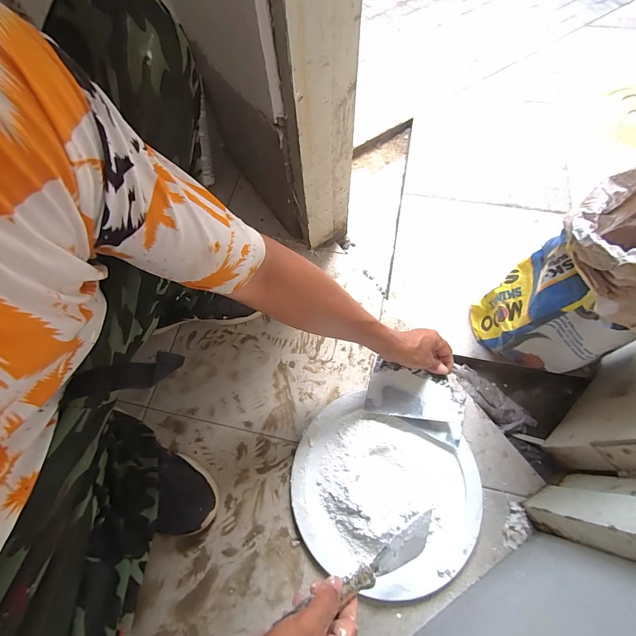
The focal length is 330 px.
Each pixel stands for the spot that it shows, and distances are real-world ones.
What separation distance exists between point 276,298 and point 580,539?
1.645 feet

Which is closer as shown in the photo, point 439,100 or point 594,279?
point 594,279

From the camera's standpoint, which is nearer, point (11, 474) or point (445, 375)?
point (11, 474)

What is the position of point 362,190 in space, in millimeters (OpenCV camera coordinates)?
(129, -373, 963)

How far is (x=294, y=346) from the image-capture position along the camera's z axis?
66.0 centimetres

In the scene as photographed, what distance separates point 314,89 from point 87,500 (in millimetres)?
530

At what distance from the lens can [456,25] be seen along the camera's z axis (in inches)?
50.46

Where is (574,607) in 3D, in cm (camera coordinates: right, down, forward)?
(27.2, 30.8, 35.0)

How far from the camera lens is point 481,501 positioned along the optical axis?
52.7 centimetres

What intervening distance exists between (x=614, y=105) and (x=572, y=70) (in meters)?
0.189

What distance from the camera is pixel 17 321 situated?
18.2 centimetres

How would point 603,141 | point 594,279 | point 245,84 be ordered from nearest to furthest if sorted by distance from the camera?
point 594,279, point 245,84, point 603,141

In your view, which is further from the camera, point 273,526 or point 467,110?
point 467,110

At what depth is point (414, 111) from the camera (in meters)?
1.137

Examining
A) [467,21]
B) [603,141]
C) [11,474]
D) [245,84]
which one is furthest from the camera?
[467,21]

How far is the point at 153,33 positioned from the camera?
0.304 metres

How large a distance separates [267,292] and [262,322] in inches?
12.98

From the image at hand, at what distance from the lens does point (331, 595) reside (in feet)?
1.095

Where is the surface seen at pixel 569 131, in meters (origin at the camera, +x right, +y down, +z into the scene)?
(0.750, -0.556, 0.981)

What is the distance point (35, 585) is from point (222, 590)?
382 mm

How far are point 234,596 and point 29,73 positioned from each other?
65.5cm

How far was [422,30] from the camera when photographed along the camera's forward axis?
1253 millimetres

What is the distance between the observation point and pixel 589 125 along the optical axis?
0.987m
